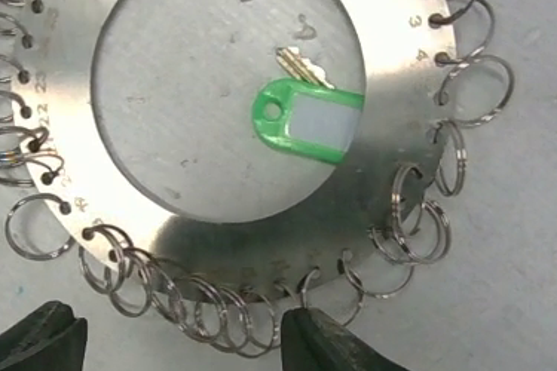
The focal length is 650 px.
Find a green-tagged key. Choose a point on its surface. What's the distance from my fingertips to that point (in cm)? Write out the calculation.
Where the fingertips would meet: pixel (178, 312), depth ≈ 14.9 cm
Green-tagged key: pixel (308, 115), depth ≈ 20.1 cm
Forward = object depth − fingertip depth = 20.1 − 14.9 = 5.2 cm
Right of the fingertips ≈ 3.9 cm
Down from the fingertips ≈ -5.5 cm
Straight-line distance = √(forward² + right² + down²) = √(5.2² + 3.9² + (-5.5)²) = 8.5 cm
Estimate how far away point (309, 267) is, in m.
0.208
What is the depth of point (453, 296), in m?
0.210
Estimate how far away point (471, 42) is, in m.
0.198
